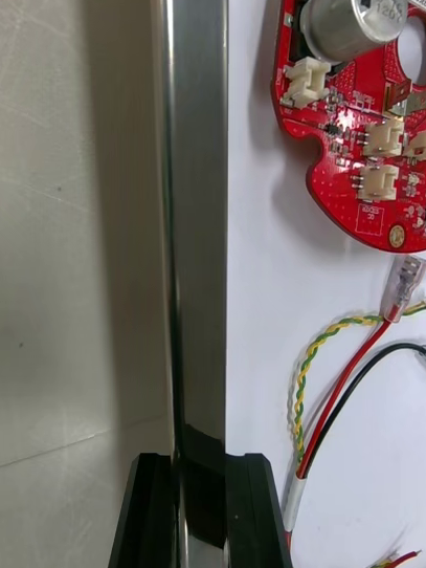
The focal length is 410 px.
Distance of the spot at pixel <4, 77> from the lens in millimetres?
The depth is 76 millimeters.
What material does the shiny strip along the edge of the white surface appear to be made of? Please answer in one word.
Metal
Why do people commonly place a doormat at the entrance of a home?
A doormat allows people to wipe dirt and moisture from their shoes before entering.
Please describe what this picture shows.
The picture shows a red circuit board and several coloured wires on a white surface with a shiny metallic edge, with black gripper fingers at the bottom and a pale tiled floor to the left.
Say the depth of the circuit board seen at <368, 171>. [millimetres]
It's about 102 millimeters away.
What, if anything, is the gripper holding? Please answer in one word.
Nothing
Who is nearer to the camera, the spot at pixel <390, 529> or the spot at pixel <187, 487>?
I'd say the spot at pixel <187, 487>.
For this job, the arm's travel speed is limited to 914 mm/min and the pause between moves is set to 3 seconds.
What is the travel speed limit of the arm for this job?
The travel speed limit is 914 mm/min.
